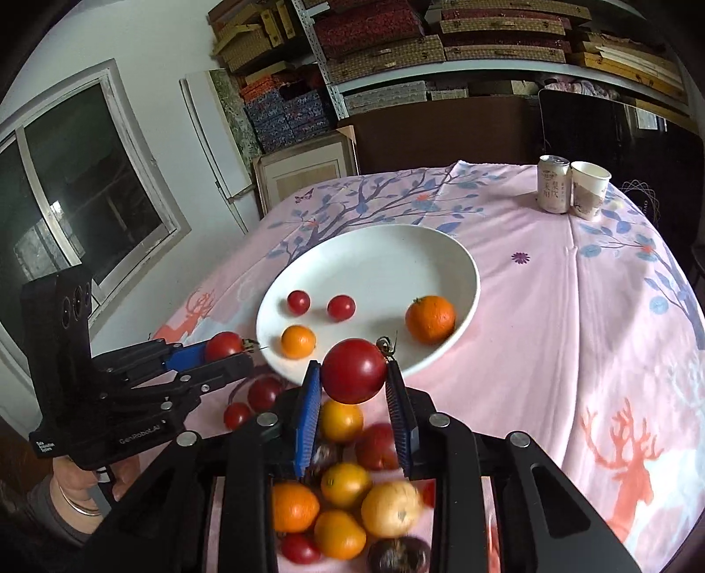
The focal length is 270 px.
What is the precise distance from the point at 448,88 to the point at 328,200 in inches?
35.90

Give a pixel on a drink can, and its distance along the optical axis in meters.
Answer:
(553,184), 0.320 meters

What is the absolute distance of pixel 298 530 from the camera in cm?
13.8

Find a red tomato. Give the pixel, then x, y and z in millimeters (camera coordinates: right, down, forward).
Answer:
[354, 370], at (0, 31, 116)

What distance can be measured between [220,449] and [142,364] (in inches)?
5.87

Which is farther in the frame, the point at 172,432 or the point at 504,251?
the point at 504,251

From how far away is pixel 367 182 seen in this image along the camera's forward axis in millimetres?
629

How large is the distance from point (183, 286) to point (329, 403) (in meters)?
1.32

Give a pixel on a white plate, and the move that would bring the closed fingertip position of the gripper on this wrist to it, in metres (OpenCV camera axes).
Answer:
(375, 256), offset (0.027, -0.099, 0.250)

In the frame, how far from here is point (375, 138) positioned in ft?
3.67

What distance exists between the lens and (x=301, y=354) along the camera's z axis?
27.1 cm

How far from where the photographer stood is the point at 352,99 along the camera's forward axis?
3.469 ft

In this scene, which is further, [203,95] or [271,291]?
[203,95]

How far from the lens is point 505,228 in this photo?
35.7cm

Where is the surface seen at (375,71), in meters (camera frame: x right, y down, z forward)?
(0.091, -1.009, 0.877)

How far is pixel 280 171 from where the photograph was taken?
135.9 cm

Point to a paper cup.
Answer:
[589, 188]

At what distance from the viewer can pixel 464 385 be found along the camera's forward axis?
21.8cm

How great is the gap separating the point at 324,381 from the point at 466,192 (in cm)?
48.5

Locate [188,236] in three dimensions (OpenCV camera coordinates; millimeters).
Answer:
(-871, -339, 1199)

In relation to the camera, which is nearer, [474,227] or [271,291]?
[271,291]
